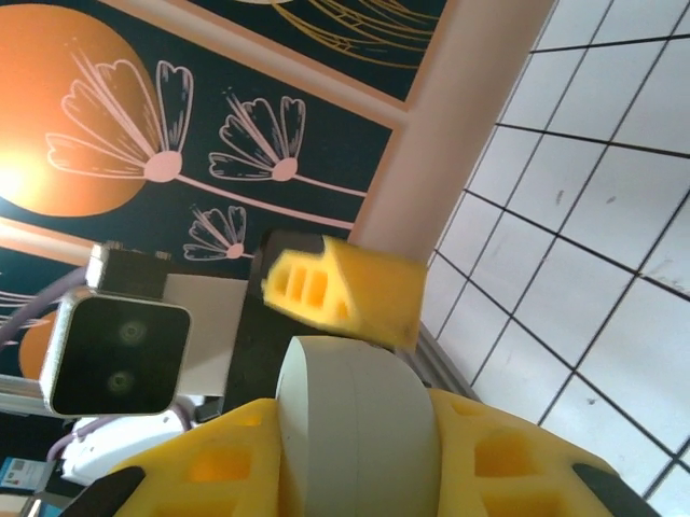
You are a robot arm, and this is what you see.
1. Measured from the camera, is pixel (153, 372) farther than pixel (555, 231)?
No.
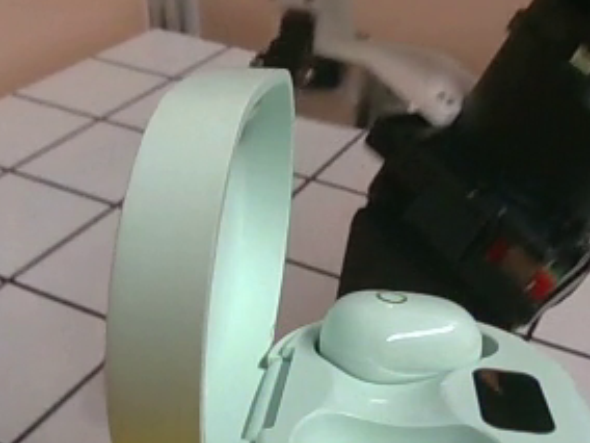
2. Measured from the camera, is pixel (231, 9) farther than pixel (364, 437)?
Yes.
